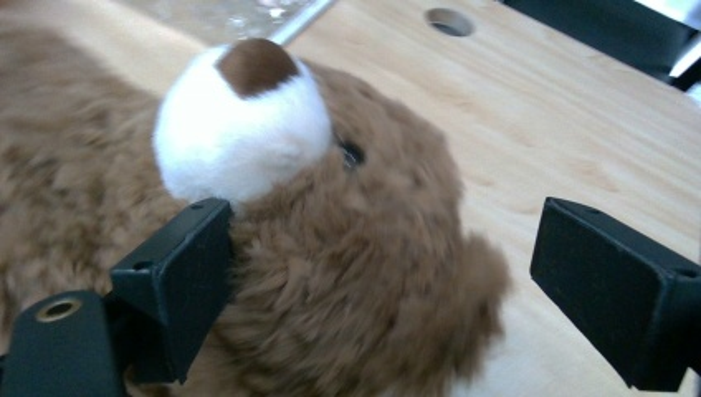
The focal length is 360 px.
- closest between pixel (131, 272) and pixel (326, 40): pixel (131, 272)
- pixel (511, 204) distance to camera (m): 0.235
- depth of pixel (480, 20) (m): 0.364
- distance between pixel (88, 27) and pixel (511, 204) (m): 0.326
